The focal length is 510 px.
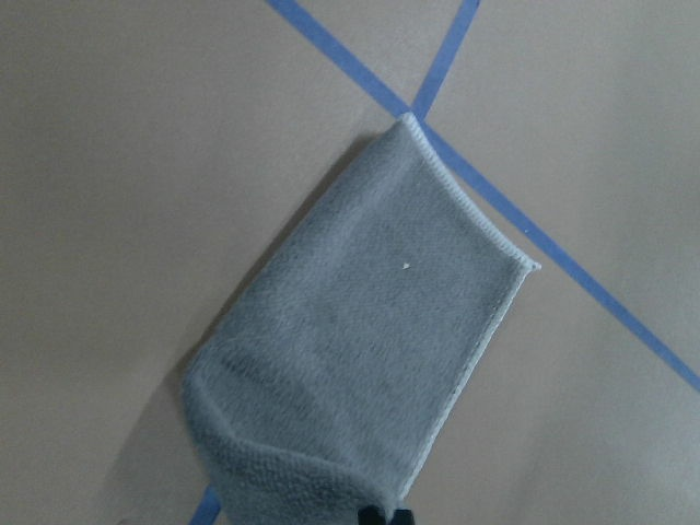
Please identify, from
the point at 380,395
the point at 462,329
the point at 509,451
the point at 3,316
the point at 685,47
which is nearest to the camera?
the point at 3,316

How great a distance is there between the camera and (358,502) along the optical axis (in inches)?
6.72

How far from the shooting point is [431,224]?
0.251 metres

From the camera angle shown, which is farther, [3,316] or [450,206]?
[450,206]

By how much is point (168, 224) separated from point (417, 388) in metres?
0.138

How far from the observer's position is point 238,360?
7.96 inches

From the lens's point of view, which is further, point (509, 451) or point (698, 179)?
point (698, 179)

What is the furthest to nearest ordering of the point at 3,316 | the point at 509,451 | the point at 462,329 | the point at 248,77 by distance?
the point at 509,451, the point at 462,329, the point at 248,77, the point at 3,316

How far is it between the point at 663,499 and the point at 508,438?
17.2 cm

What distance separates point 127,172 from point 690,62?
0.410 metres

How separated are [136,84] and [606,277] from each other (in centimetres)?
29.4

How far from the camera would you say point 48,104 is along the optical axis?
0.176 meters

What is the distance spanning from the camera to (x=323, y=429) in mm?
218

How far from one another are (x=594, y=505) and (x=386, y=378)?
19.2cm

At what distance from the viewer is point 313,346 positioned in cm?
21.7

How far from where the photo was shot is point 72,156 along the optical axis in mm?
180

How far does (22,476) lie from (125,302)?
0.219ft

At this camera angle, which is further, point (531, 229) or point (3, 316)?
point (531, 229)

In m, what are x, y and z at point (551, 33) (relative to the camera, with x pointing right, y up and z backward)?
(0.121, 0.139, -0.305)

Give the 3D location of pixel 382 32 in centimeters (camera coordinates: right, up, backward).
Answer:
(1.6, 11.2, -24.4)

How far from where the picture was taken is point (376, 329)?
9.26 inches

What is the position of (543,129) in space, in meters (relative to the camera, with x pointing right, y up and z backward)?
(0.114, 0.080, -0.301)

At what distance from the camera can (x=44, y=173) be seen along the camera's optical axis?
6.91 inches
